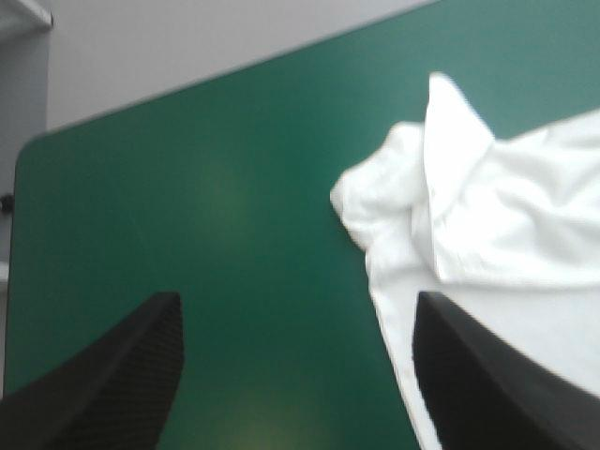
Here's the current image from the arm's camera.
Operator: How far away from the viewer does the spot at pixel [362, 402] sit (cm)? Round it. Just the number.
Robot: 35
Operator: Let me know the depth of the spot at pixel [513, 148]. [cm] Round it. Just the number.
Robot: 37
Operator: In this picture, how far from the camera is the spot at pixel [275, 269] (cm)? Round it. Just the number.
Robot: 41
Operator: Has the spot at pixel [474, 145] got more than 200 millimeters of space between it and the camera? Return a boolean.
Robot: True
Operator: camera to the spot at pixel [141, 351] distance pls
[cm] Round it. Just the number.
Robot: 9
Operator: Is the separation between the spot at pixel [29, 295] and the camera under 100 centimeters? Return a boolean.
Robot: True
